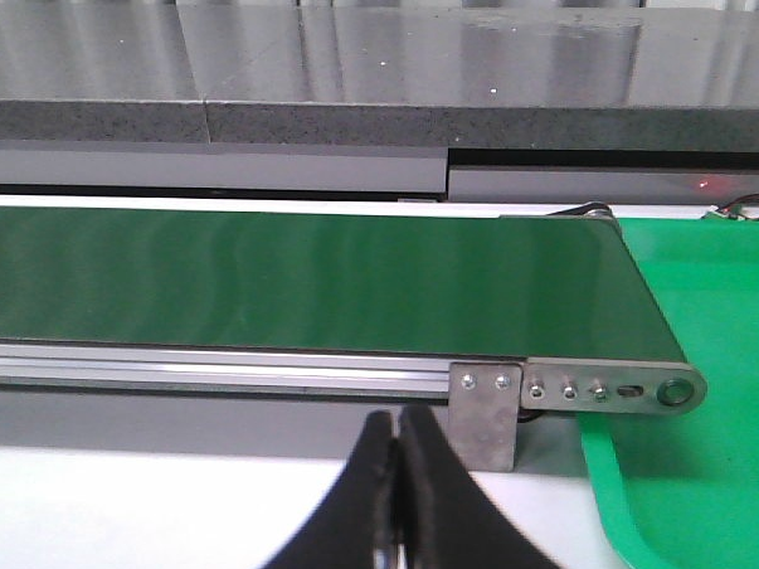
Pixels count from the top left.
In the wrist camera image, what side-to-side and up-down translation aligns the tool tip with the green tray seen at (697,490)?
right 14.4 centimetres / down 12.9 centimetres
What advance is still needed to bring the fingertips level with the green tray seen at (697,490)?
around 15.5 centimetres
